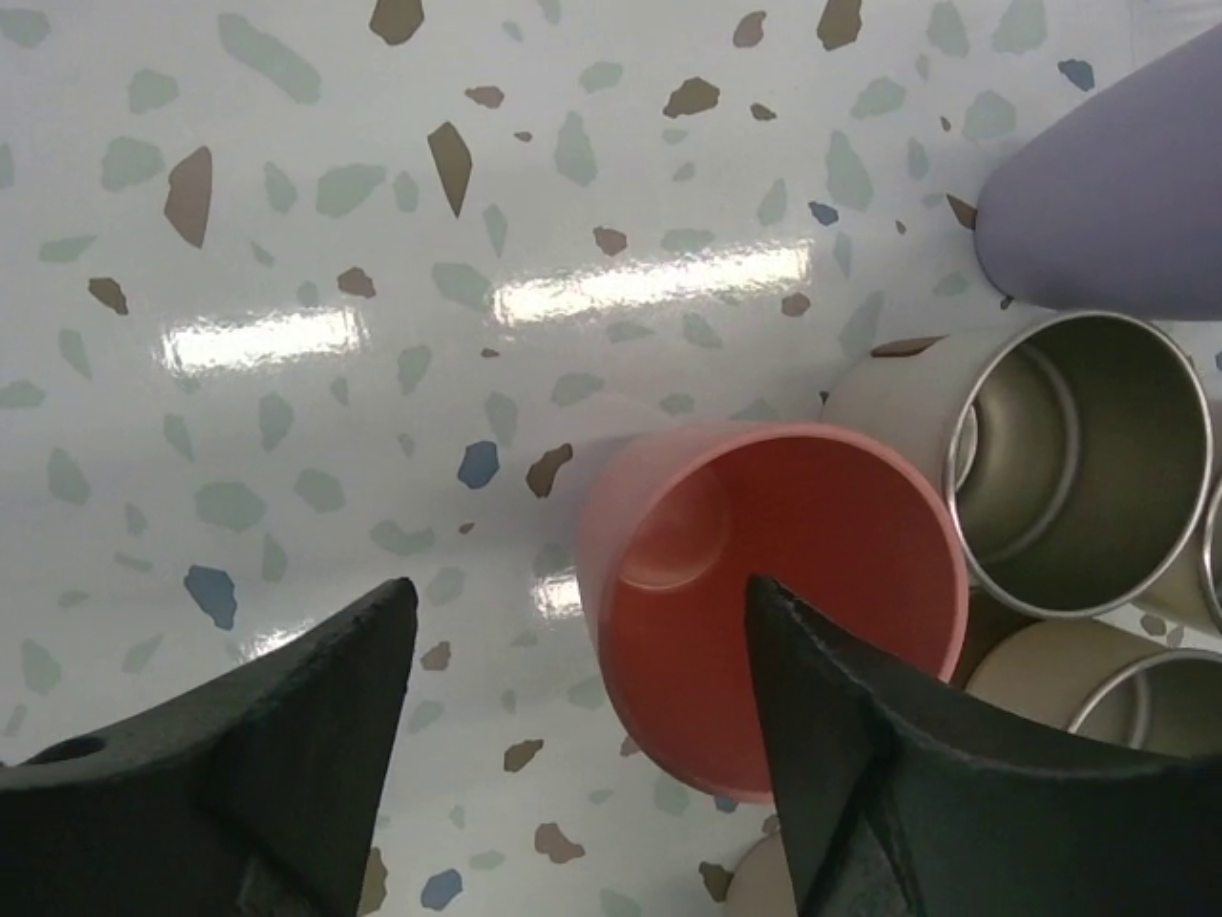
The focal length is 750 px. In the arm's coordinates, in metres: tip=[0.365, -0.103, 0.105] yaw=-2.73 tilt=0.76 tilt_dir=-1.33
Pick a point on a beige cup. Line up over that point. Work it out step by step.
Beige cup: at (1079, 449)
Going straight down, the gripper lands at: (582, 587)
Offset right in the picture ≈ 0.160 m
Offset up in the picture ≈ 0.023 m
Picture right, in the arm's axes = (cos(yaw), sin(yaw)) = (cos(-2.73), sin(-2.73)) = (-0.916, -0.400)
Picture up, in the arm's axes = (-sin(yaw), cos(yaw)) = (0.400, -0.916)
Move = offset right * picture right + offset up * picture up = 0.160 * (-0.916, -0.400) + 0.023 * (0.400, -0.916) = (-0.137, -0.085) m
Target = tip + move = (0.365, -0.103) + (-0.137, -0.085) = (0.228, -0.188) m
Distance to move = sqrt((-0.137)^2 + (-0.085)^2) = 0.161 m
Lined up before moving (within 0.02 m)? 0.161 >= 0.02, so no
